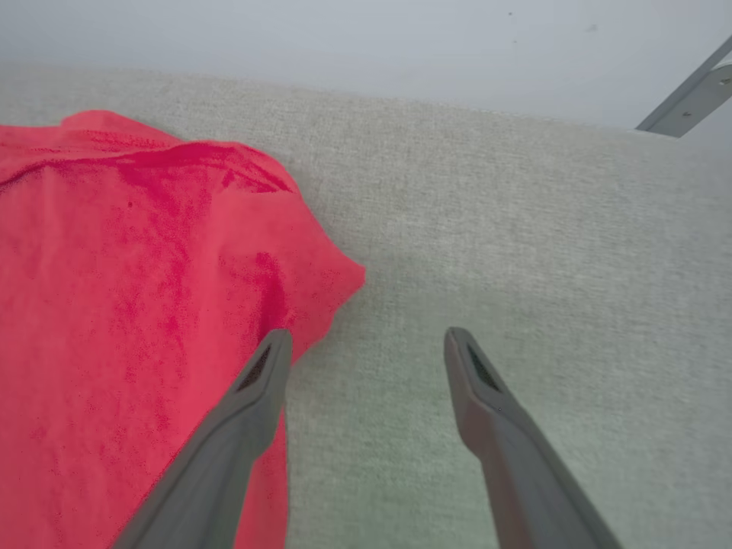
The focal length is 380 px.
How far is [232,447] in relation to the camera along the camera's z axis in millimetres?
69

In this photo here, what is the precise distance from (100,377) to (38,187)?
0.401 ft

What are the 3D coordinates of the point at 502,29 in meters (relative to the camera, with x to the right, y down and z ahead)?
(0.106, -0.191, 0.290)

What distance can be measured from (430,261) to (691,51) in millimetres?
296

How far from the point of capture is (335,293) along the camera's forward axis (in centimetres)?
18.5

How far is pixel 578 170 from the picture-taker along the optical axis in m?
0.227

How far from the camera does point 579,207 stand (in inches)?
8.60

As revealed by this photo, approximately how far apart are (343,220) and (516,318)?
0.105 meters

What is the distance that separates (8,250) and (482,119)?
0.286 metres

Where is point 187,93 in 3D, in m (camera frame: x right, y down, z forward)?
(-0.115, -0.117, 0.237)

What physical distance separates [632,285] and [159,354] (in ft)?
0.816

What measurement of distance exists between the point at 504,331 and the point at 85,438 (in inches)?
8.02

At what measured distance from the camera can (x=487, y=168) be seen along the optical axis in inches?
8.80

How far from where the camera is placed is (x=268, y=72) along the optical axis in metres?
0.346

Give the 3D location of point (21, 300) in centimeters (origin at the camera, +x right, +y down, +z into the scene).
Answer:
(-18.0, 1.4, 18.7)

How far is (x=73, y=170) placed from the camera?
20.9 centimetres

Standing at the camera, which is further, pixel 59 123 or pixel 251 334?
pixel 59 123

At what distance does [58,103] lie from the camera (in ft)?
0.752

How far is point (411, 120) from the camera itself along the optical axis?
9.21 inches
